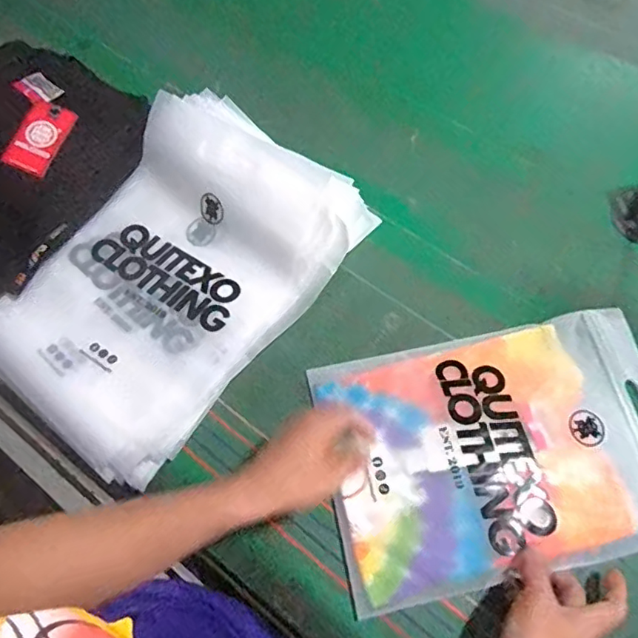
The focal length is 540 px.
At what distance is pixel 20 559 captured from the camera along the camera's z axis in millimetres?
384

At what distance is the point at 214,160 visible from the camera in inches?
25.25

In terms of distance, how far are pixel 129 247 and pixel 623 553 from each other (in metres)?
0.615

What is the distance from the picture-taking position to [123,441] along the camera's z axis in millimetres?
551

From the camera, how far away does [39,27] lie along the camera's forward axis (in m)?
0.852

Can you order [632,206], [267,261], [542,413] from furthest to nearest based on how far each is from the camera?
[632,206], [267,261], [542,413]

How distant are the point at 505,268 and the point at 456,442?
239 millimetres

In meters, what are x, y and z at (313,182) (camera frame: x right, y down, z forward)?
(-0.006, -0.149, 0.594)

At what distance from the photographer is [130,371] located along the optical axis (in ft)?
1.917

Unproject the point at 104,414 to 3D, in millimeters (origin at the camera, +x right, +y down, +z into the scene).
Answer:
(-223, 99, 563)

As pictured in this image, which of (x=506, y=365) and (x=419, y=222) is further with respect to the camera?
(x=419, y=222)

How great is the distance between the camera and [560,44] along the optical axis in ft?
2.825

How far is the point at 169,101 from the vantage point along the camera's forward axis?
648mm

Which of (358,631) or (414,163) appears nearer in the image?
(358,631)

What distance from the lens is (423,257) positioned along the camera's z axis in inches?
26.30

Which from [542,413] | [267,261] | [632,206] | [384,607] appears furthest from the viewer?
[632,206]

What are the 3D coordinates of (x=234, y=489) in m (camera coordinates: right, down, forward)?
(-0.068, 0.137, 0.435)

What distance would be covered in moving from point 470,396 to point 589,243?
0.276 meters

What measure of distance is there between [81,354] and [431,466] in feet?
1.286

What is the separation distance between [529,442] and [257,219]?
37.5 centimetres

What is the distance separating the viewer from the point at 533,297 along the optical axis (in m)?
0.642

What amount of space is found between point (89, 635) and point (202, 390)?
11.21 inches
